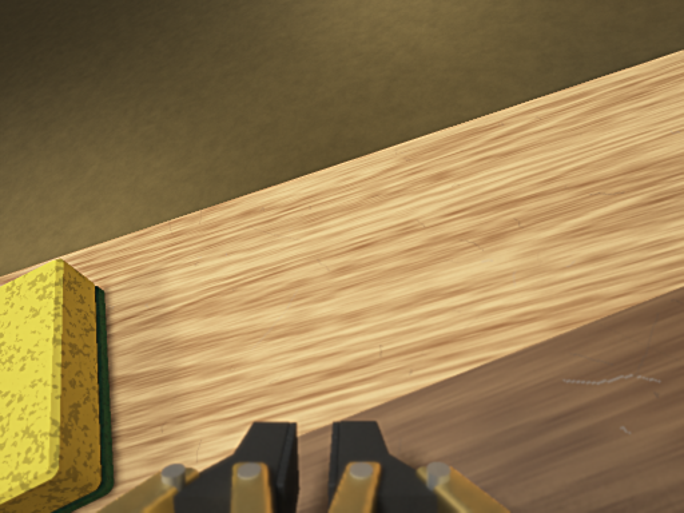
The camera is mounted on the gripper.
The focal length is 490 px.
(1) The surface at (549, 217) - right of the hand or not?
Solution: yes
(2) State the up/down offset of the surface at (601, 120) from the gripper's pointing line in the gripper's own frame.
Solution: Target offset 3.4in up.
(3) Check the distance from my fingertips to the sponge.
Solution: Roughly 4.1in.
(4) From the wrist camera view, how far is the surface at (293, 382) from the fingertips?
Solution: Around 2.3in, I'd say.
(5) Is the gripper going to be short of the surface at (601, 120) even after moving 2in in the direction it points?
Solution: yes
